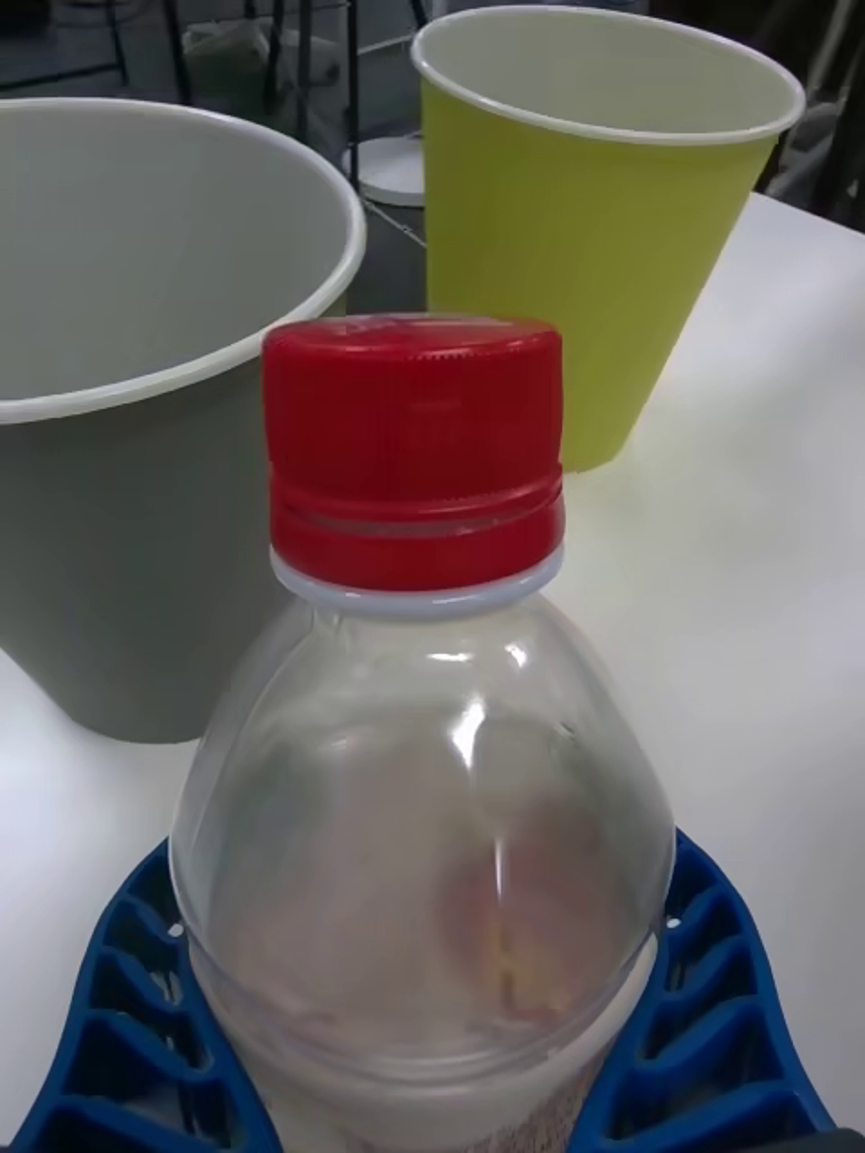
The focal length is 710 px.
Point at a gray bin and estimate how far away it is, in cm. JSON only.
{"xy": [139, 285], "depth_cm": 33.8}
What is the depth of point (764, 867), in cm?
34.4
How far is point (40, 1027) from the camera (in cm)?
28.2
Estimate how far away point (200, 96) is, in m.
2.732
